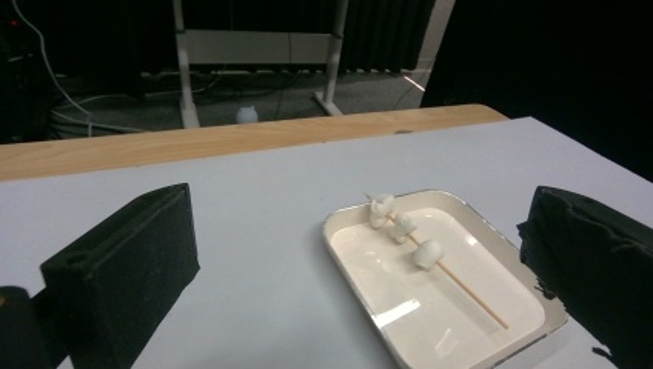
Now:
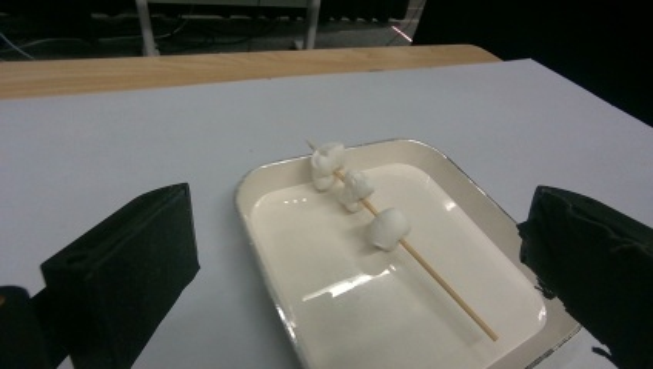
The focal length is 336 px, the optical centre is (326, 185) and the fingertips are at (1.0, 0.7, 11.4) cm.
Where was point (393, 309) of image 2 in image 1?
[434, 309]
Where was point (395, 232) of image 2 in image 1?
[433, 256]
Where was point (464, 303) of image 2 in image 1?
[484, 305]
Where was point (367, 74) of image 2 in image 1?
[397, 136]
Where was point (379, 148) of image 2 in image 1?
[416, 197]
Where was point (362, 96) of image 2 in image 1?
[396, 154]
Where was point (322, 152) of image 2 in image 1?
[379, 201]
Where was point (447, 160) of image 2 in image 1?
[466, 205]
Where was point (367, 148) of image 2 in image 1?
[408, 197]
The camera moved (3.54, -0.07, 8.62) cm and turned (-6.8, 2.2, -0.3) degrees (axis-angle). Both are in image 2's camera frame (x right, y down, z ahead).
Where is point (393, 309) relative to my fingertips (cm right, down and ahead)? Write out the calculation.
Match in image 1: (434, 309)
Lens distortion: small
With the camera's turn undone = (434, 309) rotated by (6.8, -2.2, 0.3) degrees = (416, 265)
Parallax in y = 265 - 309 = -44 px
Pixels from centre = 265 - 185 = 80 px
Depth = (focal length * move down - pixels from centre * move ahead) / parallax = (336 * (-0.07) - 80 * 8.62) / (-44) = (-23.52 - 689.6) / (-44) = -713.12 / (-44) = 16.2 cm
Right of the camera = (x - centre x) * depth / focal length = (393 - 326) * 16.2 / 336 = 3.2 cm
Down from the camera = (y - centre y) * depth / focal length = (309 - 185) * 16.2 / 336 = 6.0 cm
Offset = (right, down, depth) - fingertips = (3.2, 6.0, 16.2) - (1.0, 0.7, 11.4) = (2.2, 5.3, 4.8) cm
Between the fingers? no
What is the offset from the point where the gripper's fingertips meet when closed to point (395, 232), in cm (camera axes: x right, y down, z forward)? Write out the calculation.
Match in image 1: (433, 256)
Lens distortion: small
With the camera's turn undone = (433, 256) rotated by (6.8, -2.2, 0.3) degrees = (417, 215)
Parallax in x = 417 - 395 = 22 px
Pixels from centre = 417 - 326 = 91 px
Depth = (focal length * move right - pixels from centre * move ahead) / parallax = (336 * 3.54 - 91 * 8.62) / 22 = (1189.44 - 784.42) / 22 = 405.02 / 22 = 18.4 cm
Right of the camera = (x - centre x) * depth / focal length = (395 - 326) * 18.4 / 336 = 3.8 cm
Down from the camera = (y - centre y) * depth / focal length = (232 - 185) * 18.4 / 336 = 2.6 cm
Offset = (right, down, depth) - fingertips = (3.8, 2.6, 18.4) - (1.0, 0.7, 11.4) = (2.8, 1.9, 7.0) cm
Between the fingers? no
